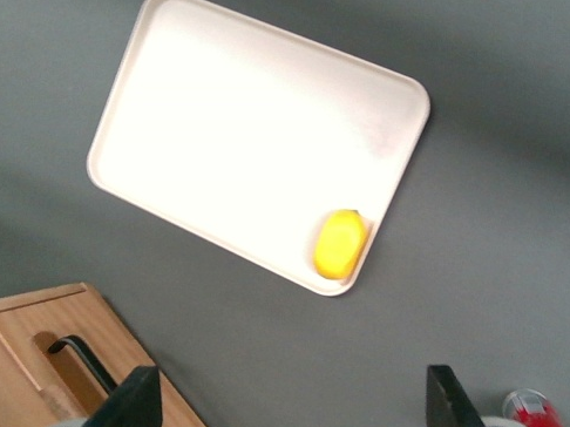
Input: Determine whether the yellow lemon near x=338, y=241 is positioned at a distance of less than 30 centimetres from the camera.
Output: No
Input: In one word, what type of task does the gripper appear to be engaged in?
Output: Manipulation
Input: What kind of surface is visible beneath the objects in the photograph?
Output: A plain grey surface
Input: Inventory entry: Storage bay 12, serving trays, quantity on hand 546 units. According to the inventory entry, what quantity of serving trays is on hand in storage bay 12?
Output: 546 units
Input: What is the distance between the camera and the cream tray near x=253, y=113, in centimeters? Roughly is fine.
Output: 56 centimetres
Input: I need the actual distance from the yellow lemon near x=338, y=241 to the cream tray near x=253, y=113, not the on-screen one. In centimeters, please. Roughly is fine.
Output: 19 centimetres
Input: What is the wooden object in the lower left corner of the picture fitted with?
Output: A dark curved handle
